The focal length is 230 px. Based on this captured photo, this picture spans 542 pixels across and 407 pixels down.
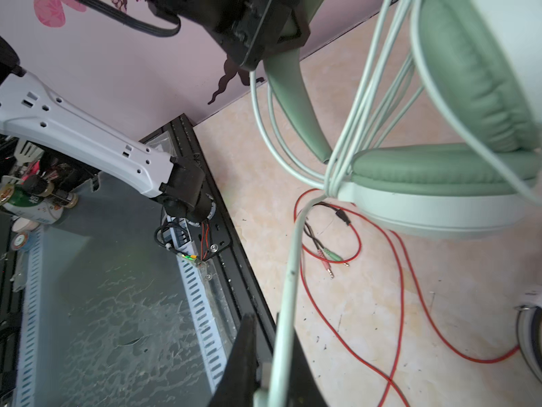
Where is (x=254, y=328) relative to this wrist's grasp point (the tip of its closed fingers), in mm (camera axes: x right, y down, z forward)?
(-3, -3, -10)

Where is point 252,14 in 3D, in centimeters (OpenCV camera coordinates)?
(-1.2, -11.8, 14.7)

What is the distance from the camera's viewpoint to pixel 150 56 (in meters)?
0.513

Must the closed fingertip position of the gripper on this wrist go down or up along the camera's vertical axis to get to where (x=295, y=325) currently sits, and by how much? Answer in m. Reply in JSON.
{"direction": "down", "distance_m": 0.139}

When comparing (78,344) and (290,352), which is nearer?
(290,352)

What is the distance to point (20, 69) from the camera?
238mm

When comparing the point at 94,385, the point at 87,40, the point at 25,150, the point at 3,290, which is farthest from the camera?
the point at 25,150

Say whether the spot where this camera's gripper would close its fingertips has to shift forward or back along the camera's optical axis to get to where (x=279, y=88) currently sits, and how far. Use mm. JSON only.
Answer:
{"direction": "forward", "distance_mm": 120}

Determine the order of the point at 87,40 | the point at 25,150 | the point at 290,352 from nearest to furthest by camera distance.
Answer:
the point at 290,352 → the point at 87,40 → the point at 25,150

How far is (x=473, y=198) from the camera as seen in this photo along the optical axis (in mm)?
119

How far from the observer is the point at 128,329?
1.438ft

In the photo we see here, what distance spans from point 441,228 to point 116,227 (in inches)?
24.61

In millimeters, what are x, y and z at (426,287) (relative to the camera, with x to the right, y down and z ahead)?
(238, 119, 362)

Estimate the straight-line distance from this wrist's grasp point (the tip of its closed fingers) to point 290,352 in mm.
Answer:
27

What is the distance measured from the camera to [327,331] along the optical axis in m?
0.369

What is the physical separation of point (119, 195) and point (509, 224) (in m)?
0.692

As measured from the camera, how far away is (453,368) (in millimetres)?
321

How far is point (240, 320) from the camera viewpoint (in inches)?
15.89

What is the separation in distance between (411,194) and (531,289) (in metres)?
0.363

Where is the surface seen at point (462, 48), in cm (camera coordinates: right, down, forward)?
(8.3, -6.3, 9.8)

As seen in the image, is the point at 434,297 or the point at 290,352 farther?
the point at 434,297

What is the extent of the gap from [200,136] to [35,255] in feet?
1.642

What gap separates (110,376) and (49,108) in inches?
16.72

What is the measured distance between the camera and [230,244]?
0.456 metres

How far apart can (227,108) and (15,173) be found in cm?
70.6

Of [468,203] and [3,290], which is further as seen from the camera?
[3,290]

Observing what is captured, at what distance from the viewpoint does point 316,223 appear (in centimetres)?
43.9
